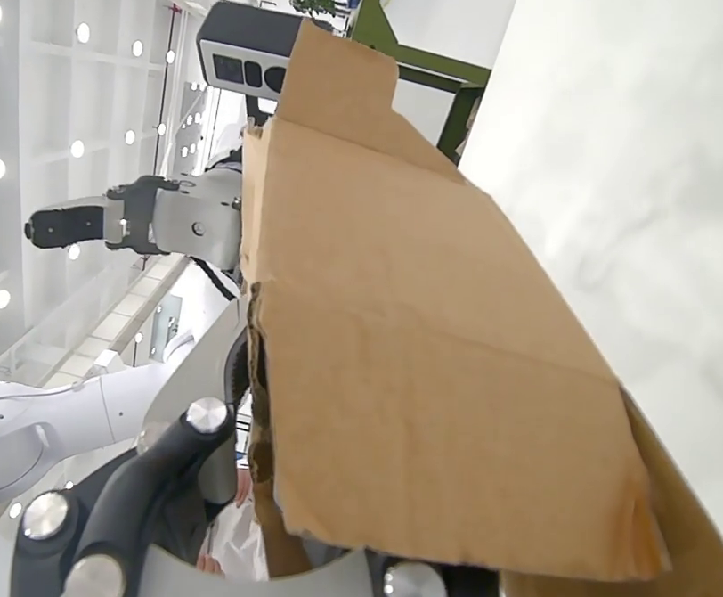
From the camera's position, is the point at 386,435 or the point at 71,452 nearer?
the point at 386,435

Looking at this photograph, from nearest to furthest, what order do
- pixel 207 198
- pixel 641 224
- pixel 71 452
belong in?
1. pixel 207 198
2. pixel 641 224
3. pixel 71 452

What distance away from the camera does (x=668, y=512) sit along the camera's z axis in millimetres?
75

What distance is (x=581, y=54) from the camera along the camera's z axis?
15.10 inches

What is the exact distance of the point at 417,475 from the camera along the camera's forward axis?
67 millimetres

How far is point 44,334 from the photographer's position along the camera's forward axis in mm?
4394

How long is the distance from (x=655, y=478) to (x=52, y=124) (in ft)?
17.78

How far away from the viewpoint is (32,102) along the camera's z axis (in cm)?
358.0

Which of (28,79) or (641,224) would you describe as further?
(28,79)

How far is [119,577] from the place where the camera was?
5.1 cm

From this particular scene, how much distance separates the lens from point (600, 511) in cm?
7.5

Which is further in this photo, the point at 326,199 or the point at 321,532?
the point at 326,199

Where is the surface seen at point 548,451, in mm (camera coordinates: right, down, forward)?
(31, 26, 77)

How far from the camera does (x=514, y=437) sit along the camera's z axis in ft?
0.25

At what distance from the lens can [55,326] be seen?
457.3cm

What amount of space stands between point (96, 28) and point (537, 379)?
599.9 cm

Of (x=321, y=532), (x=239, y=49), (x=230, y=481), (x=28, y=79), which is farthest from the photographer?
(x=28, y=79)

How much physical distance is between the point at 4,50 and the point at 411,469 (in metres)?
5.12

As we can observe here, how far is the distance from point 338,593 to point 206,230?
21.4cm

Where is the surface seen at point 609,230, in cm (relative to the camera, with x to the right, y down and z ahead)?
(17.0, -4.7, 32.0)

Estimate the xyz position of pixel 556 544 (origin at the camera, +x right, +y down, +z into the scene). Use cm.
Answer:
(3.0, 3.9, 7.0)

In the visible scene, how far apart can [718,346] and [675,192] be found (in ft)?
0.32

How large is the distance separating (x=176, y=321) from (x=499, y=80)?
6142mm
